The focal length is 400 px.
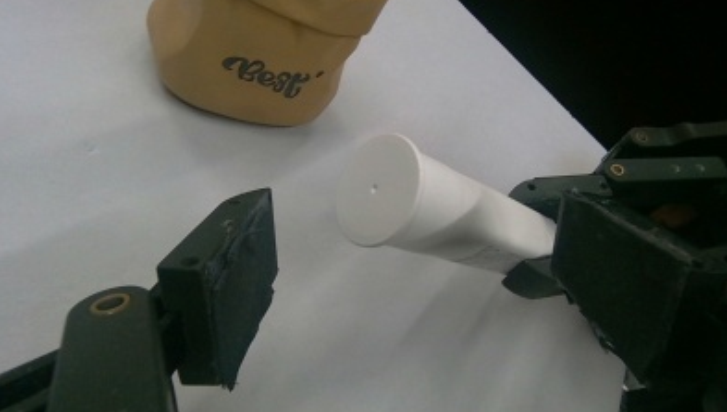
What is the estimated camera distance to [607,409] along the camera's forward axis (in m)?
0.204

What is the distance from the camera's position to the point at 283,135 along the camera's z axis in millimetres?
197

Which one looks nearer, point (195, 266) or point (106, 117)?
point (195, 266)

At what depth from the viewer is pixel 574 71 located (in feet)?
2.507

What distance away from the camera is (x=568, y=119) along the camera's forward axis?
41.0 centimetres

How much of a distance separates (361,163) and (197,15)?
3.87 inches

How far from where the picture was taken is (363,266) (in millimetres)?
178

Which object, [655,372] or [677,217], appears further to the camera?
[677,217]

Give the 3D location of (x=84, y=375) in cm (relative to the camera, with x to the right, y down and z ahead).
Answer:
(-3.4, 2.1, 5.0)

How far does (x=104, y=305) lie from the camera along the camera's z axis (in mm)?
63

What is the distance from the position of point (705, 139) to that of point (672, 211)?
0.100 feet

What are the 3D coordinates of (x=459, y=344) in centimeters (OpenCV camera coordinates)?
(4.4, 6.3, 18.1)

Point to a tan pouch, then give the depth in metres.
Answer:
(261, 50), 0.152 metres

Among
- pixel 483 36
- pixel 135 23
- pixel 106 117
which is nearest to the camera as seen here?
pixel 106 117

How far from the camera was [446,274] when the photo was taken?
0.659 feet

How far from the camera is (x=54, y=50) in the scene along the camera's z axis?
16.0 cm

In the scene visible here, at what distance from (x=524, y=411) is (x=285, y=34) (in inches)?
7.42

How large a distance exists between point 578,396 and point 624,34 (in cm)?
72.5
